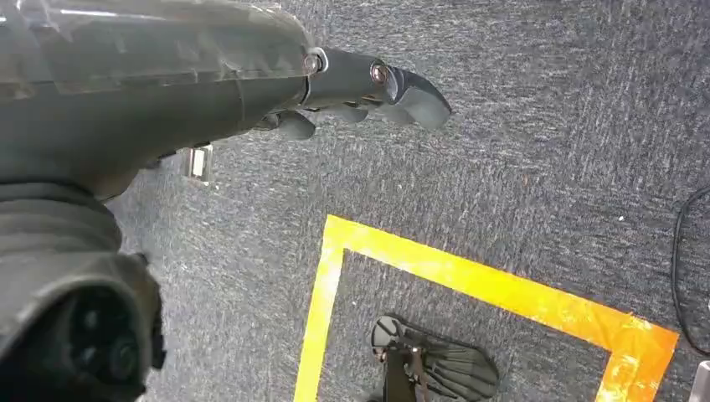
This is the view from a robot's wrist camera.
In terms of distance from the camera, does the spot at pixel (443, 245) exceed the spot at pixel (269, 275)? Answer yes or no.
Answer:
no
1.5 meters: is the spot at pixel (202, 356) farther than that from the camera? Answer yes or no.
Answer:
no
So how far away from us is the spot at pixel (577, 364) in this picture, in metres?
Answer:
0.471 meters
